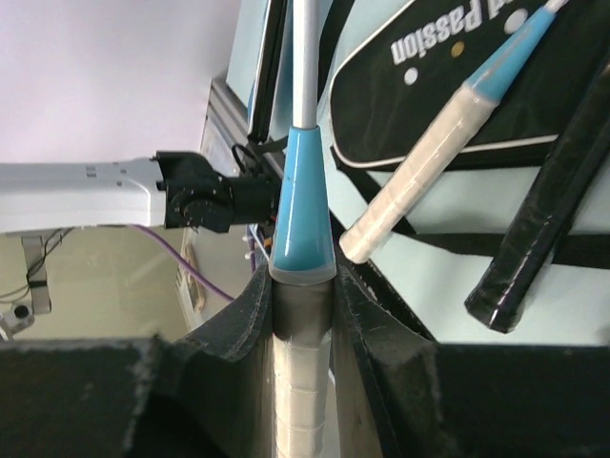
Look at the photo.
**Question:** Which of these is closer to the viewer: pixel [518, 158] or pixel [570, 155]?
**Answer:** pixel [570, 155]

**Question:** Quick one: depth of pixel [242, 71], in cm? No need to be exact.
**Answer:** approx. 57 cm

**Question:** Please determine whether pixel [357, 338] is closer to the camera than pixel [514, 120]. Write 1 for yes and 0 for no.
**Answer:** 1

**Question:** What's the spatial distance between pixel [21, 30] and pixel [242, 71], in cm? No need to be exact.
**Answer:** approx. 31 cm

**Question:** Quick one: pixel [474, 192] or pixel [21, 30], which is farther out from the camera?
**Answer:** pixel [21, 30]

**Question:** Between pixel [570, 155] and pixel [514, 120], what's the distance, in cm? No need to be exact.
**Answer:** approx. 5 cm

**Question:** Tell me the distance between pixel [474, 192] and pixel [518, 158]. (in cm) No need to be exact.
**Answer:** approx. 4 cm

